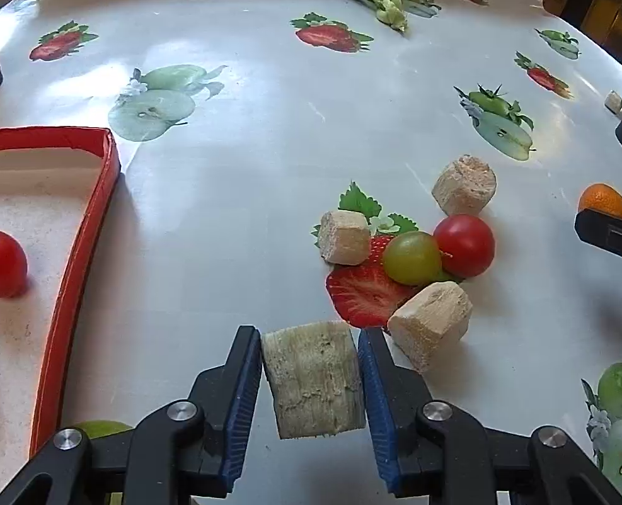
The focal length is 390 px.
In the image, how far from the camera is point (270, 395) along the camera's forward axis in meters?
0.148

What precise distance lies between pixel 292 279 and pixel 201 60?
20.5cm

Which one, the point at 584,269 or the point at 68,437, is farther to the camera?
the point at 584,269

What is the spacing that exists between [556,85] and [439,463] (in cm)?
46.3

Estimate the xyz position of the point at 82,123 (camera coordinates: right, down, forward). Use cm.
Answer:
(-15.6, -8.6, 22.1)

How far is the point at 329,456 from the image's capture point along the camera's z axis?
13.8 centimetres

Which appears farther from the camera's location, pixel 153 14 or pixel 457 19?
pixel 457 19

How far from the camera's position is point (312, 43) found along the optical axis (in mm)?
309

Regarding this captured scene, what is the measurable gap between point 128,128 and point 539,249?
0.273 meters

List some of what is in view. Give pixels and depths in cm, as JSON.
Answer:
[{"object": "green grape", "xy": [411, 255], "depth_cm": 17.2}, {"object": "red tray", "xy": [108, 165], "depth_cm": 16.7}, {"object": "red cherry tomato", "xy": [464, 245], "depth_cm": 17.6}]

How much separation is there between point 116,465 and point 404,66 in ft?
1.128

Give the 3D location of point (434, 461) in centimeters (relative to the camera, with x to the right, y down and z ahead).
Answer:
(2.5, 4.3, 6.9)

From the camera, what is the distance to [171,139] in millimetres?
220

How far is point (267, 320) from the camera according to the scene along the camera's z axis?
167 mm

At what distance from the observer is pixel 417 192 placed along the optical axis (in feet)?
0.728

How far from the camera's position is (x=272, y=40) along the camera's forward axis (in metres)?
0.304

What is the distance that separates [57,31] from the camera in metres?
0.298

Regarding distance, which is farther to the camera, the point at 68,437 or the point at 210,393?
the point at 210,393
